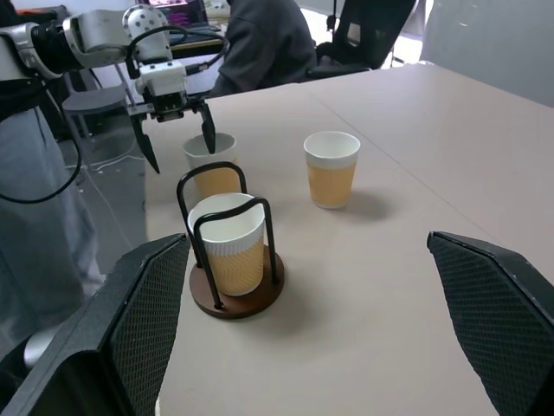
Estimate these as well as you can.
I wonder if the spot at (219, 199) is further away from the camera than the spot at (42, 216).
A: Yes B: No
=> B
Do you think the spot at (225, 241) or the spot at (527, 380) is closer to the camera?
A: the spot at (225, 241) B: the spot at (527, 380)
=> B
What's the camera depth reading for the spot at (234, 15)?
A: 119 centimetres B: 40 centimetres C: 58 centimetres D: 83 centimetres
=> A
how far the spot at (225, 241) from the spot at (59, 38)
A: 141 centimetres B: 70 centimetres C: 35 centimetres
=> C
